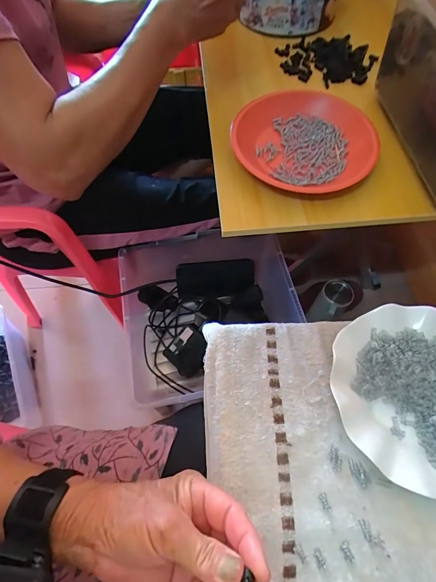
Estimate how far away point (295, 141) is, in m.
0.442
